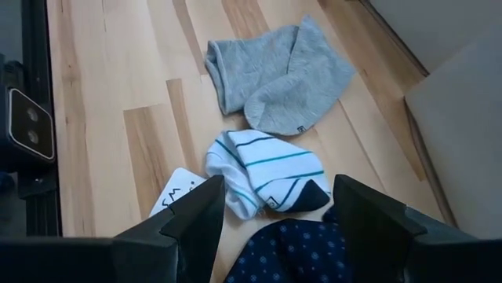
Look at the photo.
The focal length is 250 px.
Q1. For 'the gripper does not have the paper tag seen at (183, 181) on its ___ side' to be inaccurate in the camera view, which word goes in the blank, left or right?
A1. Left

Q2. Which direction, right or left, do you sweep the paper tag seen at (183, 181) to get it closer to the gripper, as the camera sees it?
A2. Right

